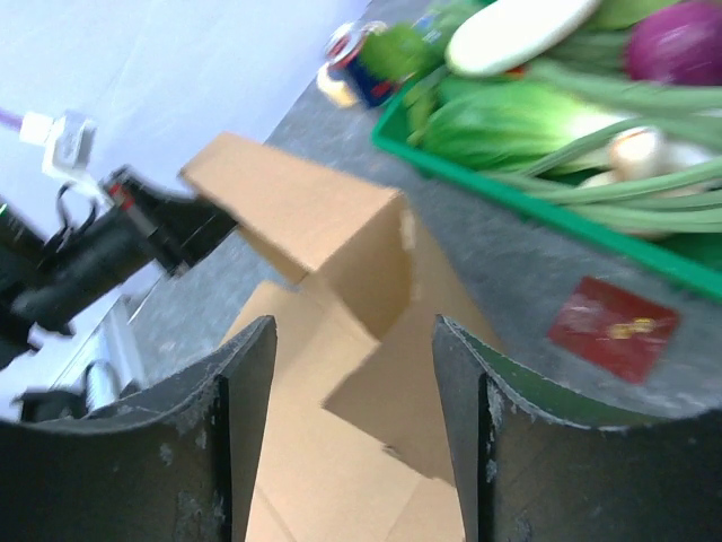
If x were measured leftward from the right edge, which of the small red card seen at x=610, y=326 and the image centre would have the higher x, the centre or the object? the centre
Suppose a robot drags the small red card seen at x=610, y=326 a little to the left. Relative to the image, is that toward the centre or away from the centre? toward the centre
